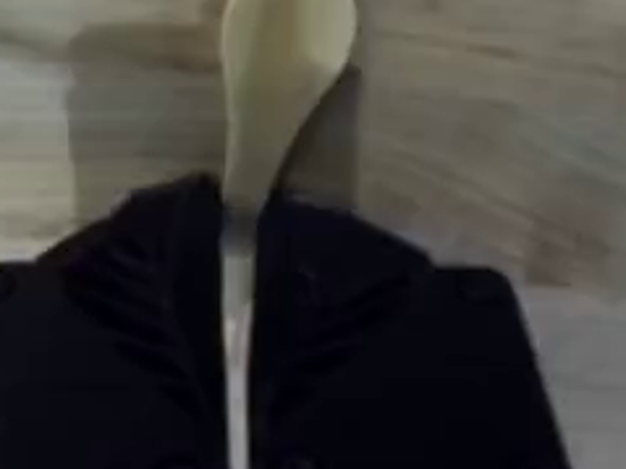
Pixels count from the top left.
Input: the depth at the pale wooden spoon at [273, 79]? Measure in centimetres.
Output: 18.9 centimetres
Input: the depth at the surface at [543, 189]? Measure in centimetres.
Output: 20.8 centimetres
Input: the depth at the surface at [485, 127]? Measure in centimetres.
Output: 19.7 centimetres
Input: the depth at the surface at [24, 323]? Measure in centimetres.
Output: 15.8 centimetres
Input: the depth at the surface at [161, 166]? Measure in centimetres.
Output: 19.9 centimetres
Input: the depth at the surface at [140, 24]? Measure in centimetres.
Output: 17.9 centimetres
